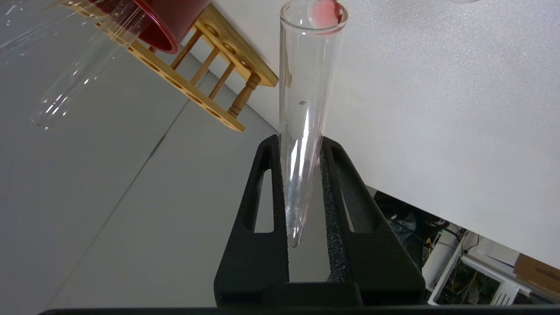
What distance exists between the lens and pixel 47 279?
48.6 cm

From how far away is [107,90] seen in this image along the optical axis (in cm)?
44.8

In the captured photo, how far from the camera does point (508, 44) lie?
0.472 ft

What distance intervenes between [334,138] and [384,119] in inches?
6.64

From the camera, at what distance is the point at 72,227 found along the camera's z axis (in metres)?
0.48

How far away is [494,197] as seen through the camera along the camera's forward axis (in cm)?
31.5

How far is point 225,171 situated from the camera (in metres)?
0.64

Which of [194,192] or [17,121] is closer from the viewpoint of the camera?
[17,121]

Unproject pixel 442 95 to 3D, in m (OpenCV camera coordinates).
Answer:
(0.124, -0.045, 0.209)

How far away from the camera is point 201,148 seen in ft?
1.93

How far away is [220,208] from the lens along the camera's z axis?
25.98 inches

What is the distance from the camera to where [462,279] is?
3146 millimetres

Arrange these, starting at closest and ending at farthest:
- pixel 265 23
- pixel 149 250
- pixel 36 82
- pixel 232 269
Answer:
pixel 232 269, pixel 265 23, pixel 36 82, pixel 149 250

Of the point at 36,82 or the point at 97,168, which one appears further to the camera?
the point at 97,168

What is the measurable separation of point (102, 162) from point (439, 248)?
2973 millimetres

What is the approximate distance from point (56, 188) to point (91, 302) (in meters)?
0.25

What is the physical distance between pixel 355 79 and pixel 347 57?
0.099ft

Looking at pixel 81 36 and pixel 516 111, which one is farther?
pixel 81 36

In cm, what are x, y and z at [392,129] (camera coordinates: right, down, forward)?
(12.8, -2.9, 31.2)

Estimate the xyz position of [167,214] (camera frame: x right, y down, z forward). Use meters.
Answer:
(-0.227, 0.121, 0.581)

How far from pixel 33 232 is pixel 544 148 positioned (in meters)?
0.65

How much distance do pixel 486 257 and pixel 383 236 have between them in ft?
9.98

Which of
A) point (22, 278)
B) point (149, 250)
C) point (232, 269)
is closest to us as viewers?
point (232, 269)
